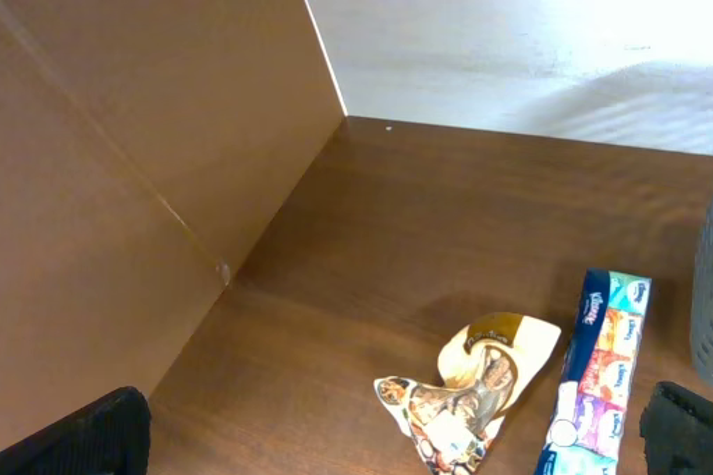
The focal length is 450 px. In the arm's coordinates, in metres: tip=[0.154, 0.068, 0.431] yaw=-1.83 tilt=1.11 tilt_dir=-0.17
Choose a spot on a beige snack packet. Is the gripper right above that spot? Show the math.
Beige snack packet: at (449, 417)
Going straight down, the gripper lands: below the picture
Error right in the picture ≈ -0.034 m
Error up in the picture ≈ 0.122 m
Picture right, in the arm's axes = (cos(yaw), sin(yaw)) = (cos(-1.83), sin(-1.83)) = (-0.256, -0.967)
Picture up, in the arm's axes = (-sin(yaw), cos(yaw)) = (0.967, -0.256)
Move = error right × picture right + error up × picture up = -0.034 × (-0.256, -0.967) + 0.122 × (0.967, -0.256) = (0.127, 0.002) m
Goal = tip + move = (0.154, 0.068) + (0.127, 0.002) = (0.281, 0.070) m
Length of the move = √(0.127² + 0.002²) = 0.127 m
Lined up (within 0.02 m)? 0.127 ≥ 0.02, so no
